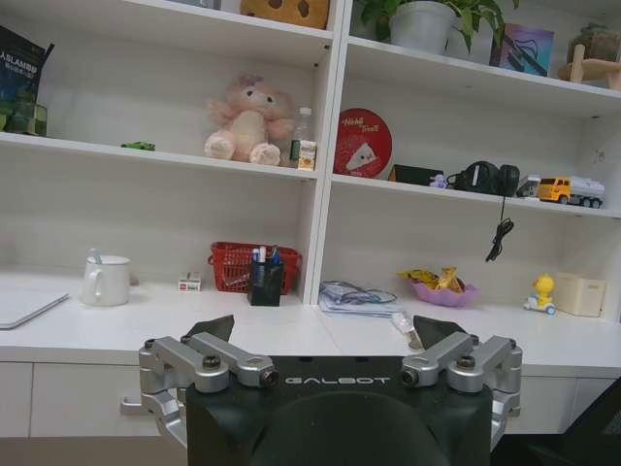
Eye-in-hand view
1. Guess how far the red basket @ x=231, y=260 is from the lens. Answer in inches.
39.8 in.
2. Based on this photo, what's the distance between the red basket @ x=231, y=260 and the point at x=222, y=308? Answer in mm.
166 mm.
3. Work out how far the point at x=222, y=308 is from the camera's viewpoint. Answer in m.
0.881 m.
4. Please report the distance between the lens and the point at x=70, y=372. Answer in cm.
59.7 cm.
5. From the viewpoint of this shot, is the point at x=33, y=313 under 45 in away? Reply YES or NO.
YES.
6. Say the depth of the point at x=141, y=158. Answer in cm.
92.2 cm.
